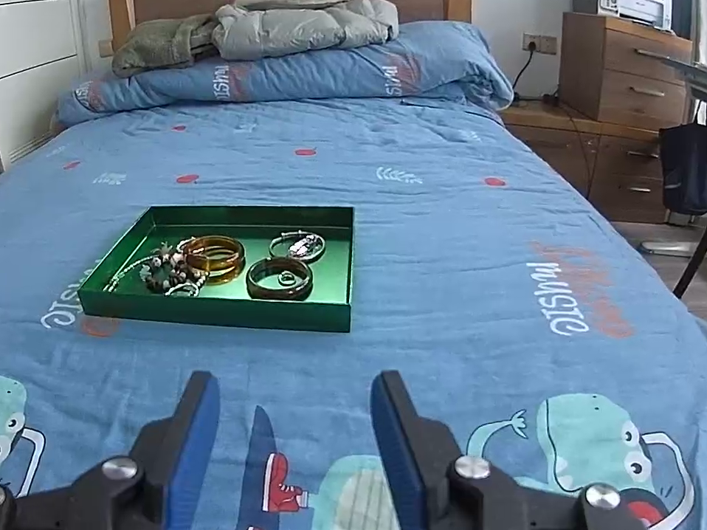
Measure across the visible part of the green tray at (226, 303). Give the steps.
True span ≈ 31.0 cm
Edge pixels: (100, 261), (351, 269)
Span in the image = √((351 − 100)² + (269 − 261)²) = 251 px
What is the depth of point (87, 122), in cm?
142.9
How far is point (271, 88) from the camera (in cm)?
136.6
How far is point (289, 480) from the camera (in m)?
0.31
